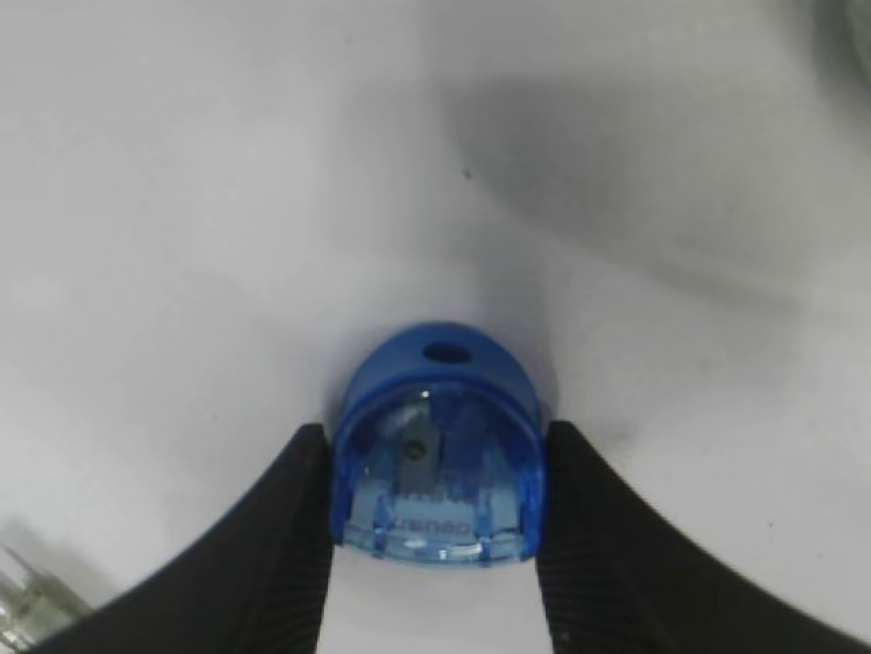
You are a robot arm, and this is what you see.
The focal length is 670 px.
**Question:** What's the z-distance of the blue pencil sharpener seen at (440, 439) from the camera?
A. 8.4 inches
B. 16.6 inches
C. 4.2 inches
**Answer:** C

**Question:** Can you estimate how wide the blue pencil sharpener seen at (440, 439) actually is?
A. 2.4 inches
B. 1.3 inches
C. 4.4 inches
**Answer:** B

